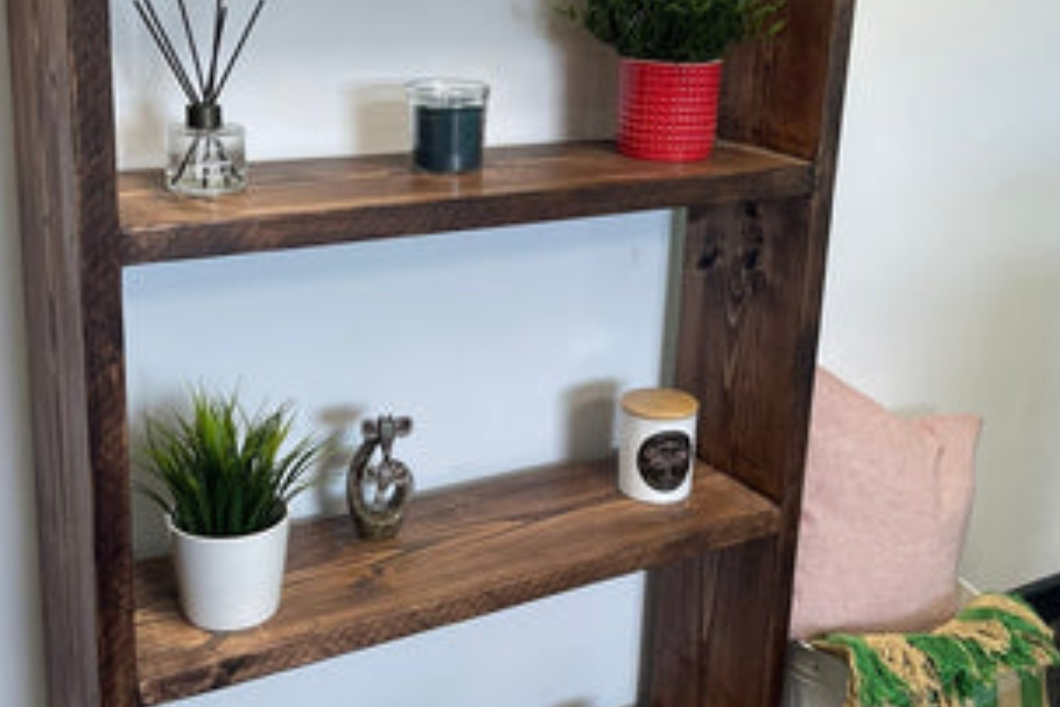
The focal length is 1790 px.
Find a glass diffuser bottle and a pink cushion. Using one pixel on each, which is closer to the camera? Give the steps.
Glass diffuser bottle: pixel (204, 120), depth ≈ 178.1 cm
Pink cushion: pixel (879, 516), depth ≈ 239.9 cm
Compare the depths: 178.1 < 239.9
Closer: glass diffuser bottle
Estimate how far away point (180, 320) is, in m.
1.97
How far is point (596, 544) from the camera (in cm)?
208.6
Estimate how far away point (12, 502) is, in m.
1.94
